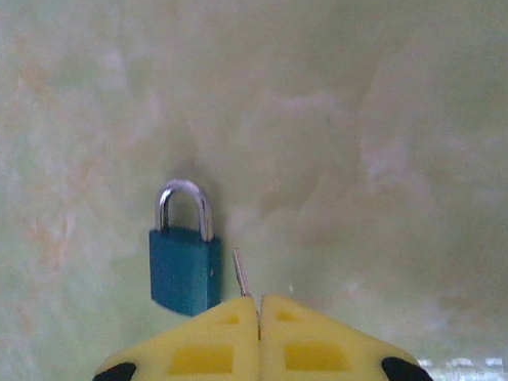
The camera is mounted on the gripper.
How long would the blue padlock near (x=184, y=254) be if I held it up to a ruler?

4.2 cm

What's the depth of the blue padlock near (x=184, y=254) in this frame?

12.1 cm

